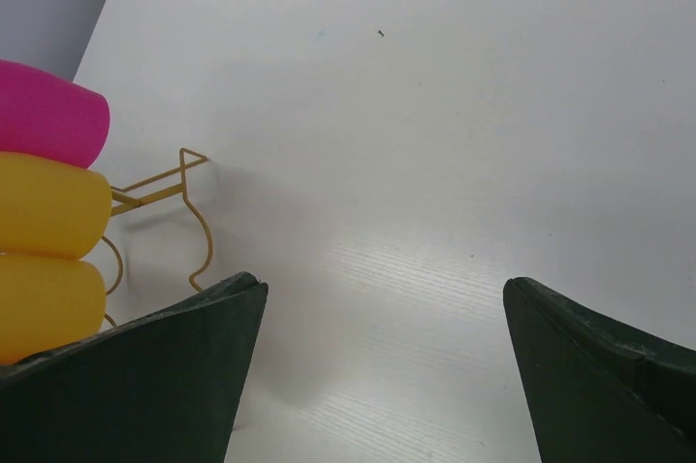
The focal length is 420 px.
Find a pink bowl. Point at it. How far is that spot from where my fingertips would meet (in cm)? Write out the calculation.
Where the fingertips would meet: at (383, 282), depth ≈ 14.9 cm
Pink bowl: at (47, 118), depth ≈ 32.3 cm
Ahead = object depth − fingertip depth = 32.3 − 14.9 = 17.4 cm
Right of the fingertips ≈ -26.6 cm
Down from the fingertips ≈ -10.6 cm
Total distance = √(ahead² + right² + down²) = √(17.4² + (-26.6)² + (-10.6)²) = 33.5 cm
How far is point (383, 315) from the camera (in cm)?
44.0
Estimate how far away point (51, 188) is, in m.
0.317
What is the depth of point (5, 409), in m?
0.051
